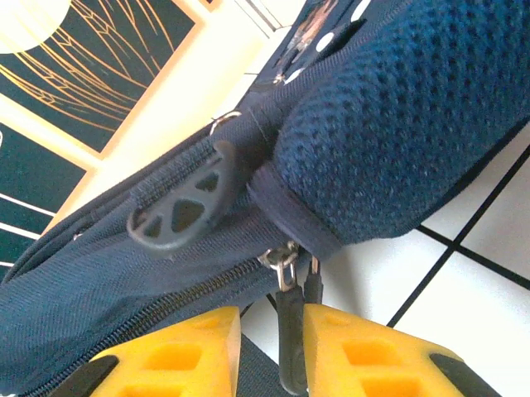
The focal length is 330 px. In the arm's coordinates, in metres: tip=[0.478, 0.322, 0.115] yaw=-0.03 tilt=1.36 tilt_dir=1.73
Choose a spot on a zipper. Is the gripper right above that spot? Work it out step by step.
Zipper: at (166, 305)
Spot straight below the gripper: (272, 322)
Gap right in the picture ≈ -0.023 m
Gap up in the picture ≈ 0.006 m
Picture right, in the arm's axes = (cos(yaw), sin(yaw)) = (cos(-0.03), sin(-0.03)) = (1.000, -0.030)
Picture up, in the arm's axes = (-sin(yaw), cos(yaw)) = (0.030, 1.000)
Move = gap right × picture right + gap up × picture up = -0.023 × (1.000, -0.030) + 0.006 × (0.030, 1.000) = (-0.023, 0.007) m
New position = tip + move = (0.478, 0.322) + (-0.023, 0.007) = (0.455, 0.329) m
Length of the move = √((-0.023)² + 0.007²) = 0.024 m
Lined up (within 0.02 m)? 0.024 ≥ 0.02, so no
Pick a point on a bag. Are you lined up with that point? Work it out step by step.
Bag: at (334, 159)
Spot straight below the gripper: (272, 322)
Gap right in the picture ≈ 0.043 m
Gap up in the picture ≈ 0.009 m
Picture right, in the arm's axes = (cos(yaw), sin(yaw)) = (cos(-0.03), sin(-0.03)) = (1.000, -0.030)
Picture up, in the arm's axes = (-sin(yaw), cos(yaw)) = (0.030, 1.000)
Move = gap right × picture right + gap up × picture up = 0.043 × (1.000, -0.030) + 0.009 × (0.030, 1.000) = (0.043, 0.008) m
New position = tip + move = (0.478, 0.322) + (0.043, 0.008) = (0.521, 0.330) m
Length of the move = √(0.043² + 0.008²) = 0.044 m
Lined up (within 0.02 m)? 0.044 ≥ 0.02, so no
